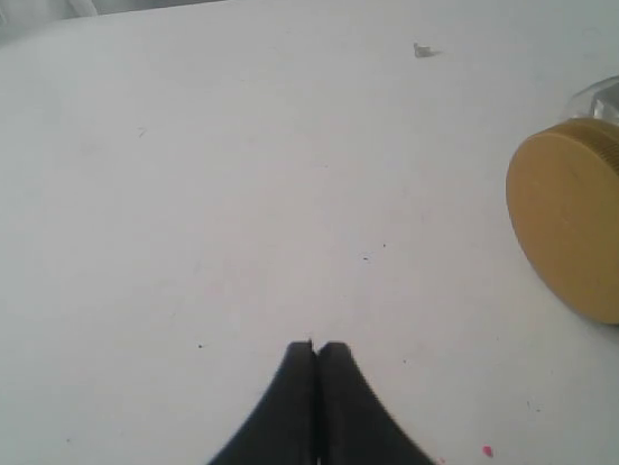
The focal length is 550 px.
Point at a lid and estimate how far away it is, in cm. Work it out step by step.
Pixel: (587, 187)
Edges: (588, 119), (588, 316)
Size in pixels = 316 - 119 = 197 px
True size ≈ 8.6 cm
Depth = focal length * true size / size in pixels = 550 * 8.6 / 197 = 24.0 cm
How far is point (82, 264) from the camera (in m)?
0.35
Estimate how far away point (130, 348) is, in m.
0.29
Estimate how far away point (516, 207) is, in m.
0.27
